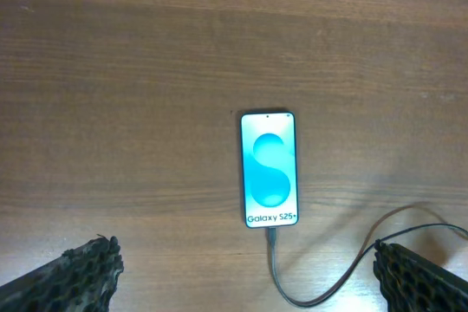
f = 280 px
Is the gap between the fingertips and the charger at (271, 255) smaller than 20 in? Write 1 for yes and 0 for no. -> 1
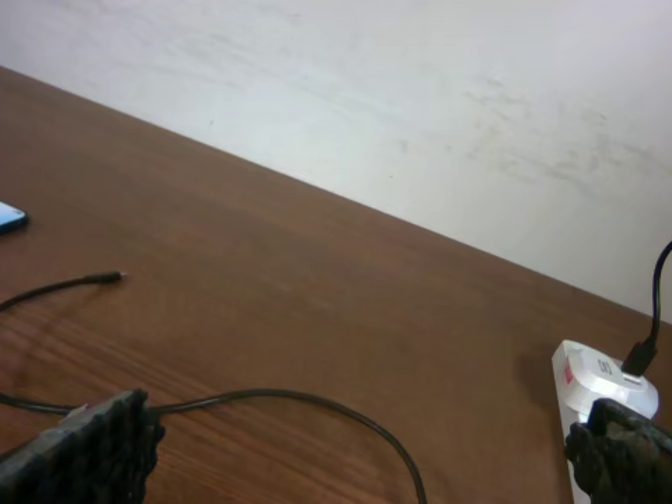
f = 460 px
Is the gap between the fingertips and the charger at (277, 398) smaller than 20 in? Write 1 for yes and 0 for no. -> 1
